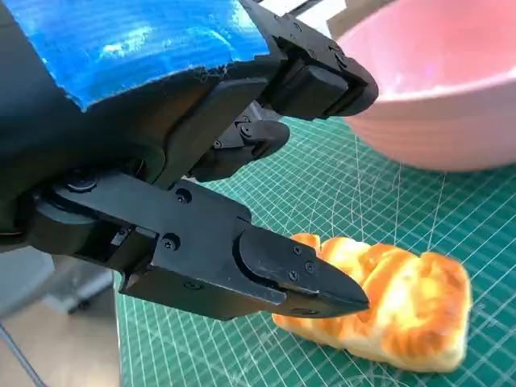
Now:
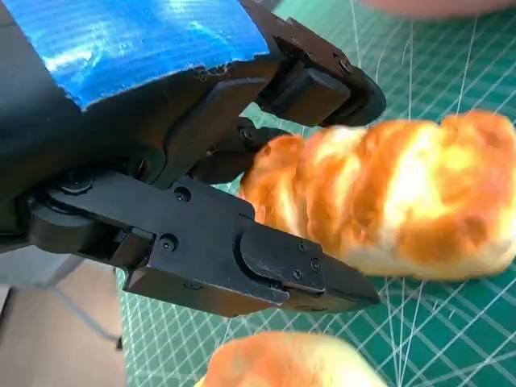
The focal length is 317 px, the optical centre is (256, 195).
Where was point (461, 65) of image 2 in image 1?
[435, 202]
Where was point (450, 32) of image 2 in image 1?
[428, 174]
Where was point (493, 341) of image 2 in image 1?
out of view
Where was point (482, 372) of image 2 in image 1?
out of view
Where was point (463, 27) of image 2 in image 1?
[437, 173]
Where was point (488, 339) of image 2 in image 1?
out of view
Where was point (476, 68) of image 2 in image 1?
[445, 207]
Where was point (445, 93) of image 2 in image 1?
[423, 221]
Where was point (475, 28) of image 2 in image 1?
[445, 176]
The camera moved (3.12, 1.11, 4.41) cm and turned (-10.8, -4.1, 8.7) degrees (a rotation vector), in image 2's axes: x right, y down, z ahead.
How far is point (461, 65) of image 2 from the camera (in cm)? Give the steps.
Match in image 1: (435, 202)
Lens distortion: small
With the camera's turn undone = (435, 202) rotated by (10.8, 4.1, -8.7) degrees = (465, 110)
Shift in y = 110 - 65 = 45 px
Pixels from centre = 110 - 195 = -85 px
Depth = (focal length × move down - pixels from centre × move ahead) / shift = (317 × 1.11 - (-85) × 4.41) / 45 = (351.87 - (-374.85)) / 45 = 726.72 / 45 = 16.1 cm
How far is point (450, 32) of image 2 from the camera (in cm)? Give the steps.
Match in image 1: (428, 174)
Lens distortion: small
With the camera's turn undone = (428, 174) rotated by (10.8, 4.1, -8.7) degrees = (456, 80)
Shift in y = 80 - 32 = 48 px
Pixels from centre = 80 - 195 = -115 px
Depth = (focal length × move down - pixels from centre × move ahead) / shift = (317 × 1.11 - (-115) × 4.41) / 48 = (351.87 - (-507.15)) / 48 = 859.02 / 48 = 17.9 cm
